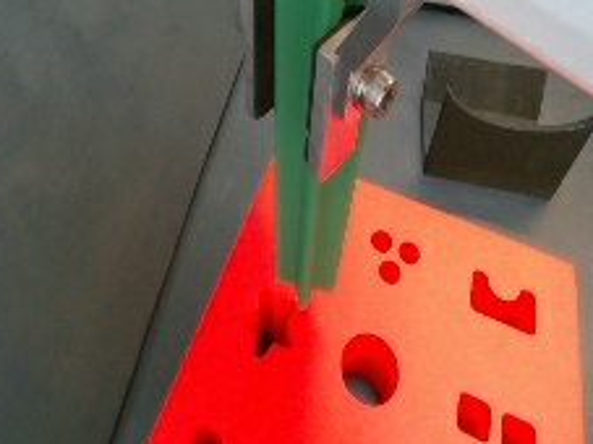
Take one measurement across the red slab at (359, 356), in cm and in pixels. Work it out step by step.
Real size ≈ 24.4 cm
Opposite edges: (189, 356), (578, 356)
Size in pixels = 578 - 189 = 389 px
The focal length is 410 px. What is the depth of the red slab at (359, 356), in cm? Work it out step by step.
Depth = focal length × real size / size in pixels = 410 × 24.4 / 389 = 25.7 cm
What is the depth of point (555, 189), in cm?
37.3
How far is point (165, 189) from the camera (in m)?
0.353
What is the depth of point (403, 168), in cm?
40.0
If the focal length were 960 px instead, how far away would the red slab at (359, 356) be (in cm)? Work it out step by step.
Depth = focal length × real size / size in pixels = 960 × 24.4 / 389 = 60.2 cm
